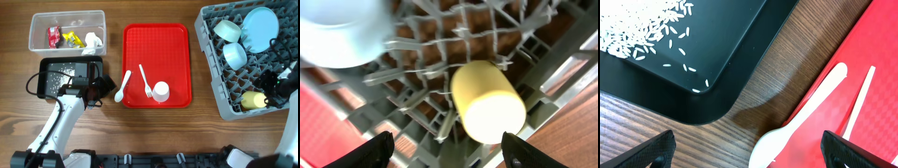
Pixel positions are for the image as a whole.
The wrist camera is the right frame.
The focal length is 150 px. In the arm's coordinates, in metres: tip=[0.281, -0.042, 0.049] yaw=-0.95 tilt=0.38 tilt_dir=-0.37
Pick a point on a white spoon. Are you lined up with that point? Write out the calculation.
White spoon: pixel (795, 126)
Where the gripper would land: (728, 102)
Gap right in the picture ≈ 0.065 m
Gap up in the picture ≈ -0.023 m
Picture right, in the arm's axes = (cos(yaw), sin(yaw)) = (cos(-0.95), sin(-0.95)) = (0.582, -0.813)
Picture up, in the arm's axes = (-sin(yaw), cos(yaw)) = (0.813, 0.582)
Move = gap right * picture right + gap up * picture up = 0.065 * (0.582, -0.813) + (-0.023) * (0.813, 0.582) = (0.019, -0.066) m
Target = tip + move = (0.281, -0.042) + (0.019, -0.066) = (0.300, -0.108) m
Distance to move = sqrt(0.019^2 + (-0.066)^2) = 0.069 m
Lined up (within 0.02 m)? 0.069 >= 0.02, so no
